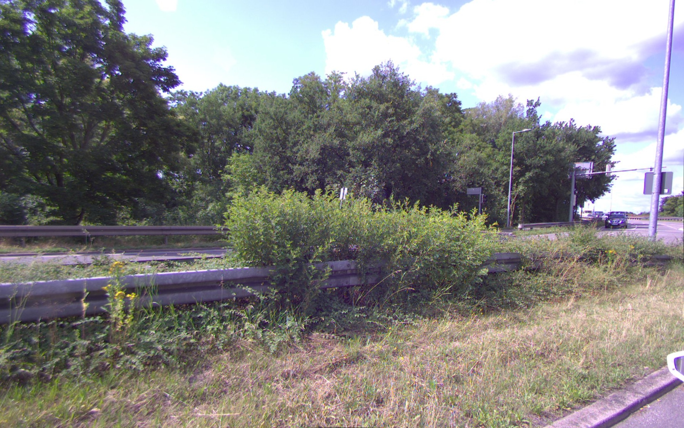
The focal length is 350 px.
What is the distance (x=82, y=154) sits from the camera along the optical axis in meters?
13.4

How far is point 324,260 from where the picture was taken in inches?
155

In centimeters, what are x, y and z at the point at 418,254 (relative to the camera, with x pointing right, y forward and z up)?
(92, 432, -45)

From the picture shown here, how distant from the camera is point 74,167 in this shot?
45.0ft

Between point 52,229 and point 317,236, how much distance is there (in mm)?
11659

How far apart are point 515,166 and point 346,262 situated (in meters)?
33.4

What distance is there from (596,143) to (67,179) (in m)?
58.7

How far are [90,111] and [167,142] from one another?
12.3 feet

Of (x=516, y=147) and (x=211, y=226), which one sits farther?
(x=516, y=147)

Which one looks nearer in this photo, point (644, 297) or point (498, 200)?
point (644, 297)

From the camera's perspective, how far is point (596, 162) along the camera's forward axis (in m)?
40.2

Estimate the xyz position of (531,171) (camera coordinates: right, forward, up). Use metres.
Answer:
(17.50, 32.86, 4.04)

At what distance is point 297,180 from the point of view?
29.1 meters

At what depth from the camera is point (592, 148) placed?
137 feet

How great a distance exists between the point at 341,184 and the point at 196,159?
25140 mm

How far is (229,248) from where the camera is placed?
365cm

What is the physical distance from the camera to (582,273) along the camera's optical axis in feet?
19.8

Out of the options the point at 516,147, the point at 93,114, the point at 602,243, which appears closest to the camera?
the point at 602,243

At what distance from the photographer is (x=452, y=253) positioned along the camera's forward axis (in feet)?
15.3

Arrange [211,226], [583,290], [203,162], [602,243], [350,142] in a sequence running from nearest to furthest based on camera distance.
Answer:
[211,226]
[583,290]
[602,243]
[350,142]
[203,162]

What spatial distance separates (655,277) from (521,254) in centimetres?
366

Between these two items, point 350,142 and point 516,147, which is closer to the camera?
point 350,142

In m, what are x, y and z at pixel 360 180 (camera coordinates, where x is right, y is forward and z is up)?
(0.94, 20.65, 2.04)
